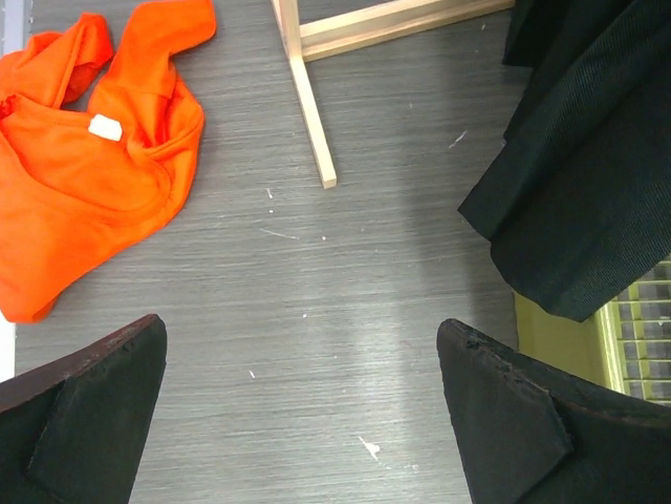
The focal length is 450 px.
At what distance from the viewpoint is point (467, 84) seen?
45.3 cm

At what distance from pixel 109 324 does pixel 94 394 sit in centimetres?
35.2

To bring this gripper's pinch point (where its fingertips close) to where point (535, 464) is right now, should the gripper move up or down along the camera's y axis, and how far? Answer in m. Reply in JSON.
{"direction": "down", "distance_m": 0.022}

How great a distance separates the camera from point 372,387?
1.316ft

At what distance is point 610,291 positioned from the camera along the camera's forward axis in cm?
22.4

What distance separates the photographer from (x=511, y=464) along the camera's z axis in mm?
98

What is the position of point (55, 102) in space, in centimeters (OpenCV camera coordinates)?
(-25.2, -13.4, 38.9)

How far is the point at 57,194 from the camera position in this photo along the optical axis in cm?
37.4

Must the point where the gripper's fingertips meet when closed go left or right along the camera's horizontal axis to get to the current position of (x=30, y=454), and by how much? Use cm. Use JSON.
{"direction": "left", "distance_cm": 3.9}

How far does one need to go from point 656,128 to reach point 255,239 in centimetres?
31.5

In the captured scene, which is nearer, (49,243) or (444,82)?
(49,243)

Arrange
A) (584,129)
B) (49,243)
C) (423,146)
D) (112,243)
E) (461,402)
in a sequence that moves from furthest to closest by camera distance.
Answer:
(423,146) → (112,243) → (49,243) → (584,129) → (461,402)

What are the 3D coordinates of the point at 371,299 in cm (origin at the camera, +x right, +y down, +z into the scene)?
(3.2, 4.3, 41.4)

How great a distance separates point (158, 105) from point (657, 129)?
0.373m

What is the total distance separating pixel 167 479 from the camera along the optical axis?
1.258 feet

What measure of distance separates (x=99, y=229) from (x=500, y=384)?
1.271 feet

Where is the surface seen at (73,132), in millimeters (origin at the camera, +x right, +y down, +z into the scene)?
(-232, -105, 386)

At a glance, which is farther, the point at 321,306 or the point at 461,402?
the point at 321,306

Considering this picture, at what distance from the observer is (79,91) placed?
1.417ft

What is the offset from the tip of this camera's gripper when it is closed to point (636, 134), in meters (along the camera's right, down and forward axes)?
(0.132, -0.066, 0.039)

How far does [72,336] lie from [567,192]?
411 mm

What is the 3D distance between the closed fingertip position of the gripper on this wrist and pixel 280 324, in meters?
0.267

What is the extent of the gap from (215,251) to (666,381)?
399mm

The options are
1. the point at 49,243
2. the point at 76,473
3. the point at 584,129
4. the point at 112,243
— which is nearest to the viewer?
the point at 76,473

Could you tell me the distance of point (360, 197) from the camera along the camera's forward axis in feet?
1.413

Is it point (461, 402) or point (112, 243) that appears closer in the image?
point (461, 402)

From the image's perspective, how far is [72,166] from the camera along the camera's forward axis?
0.384m
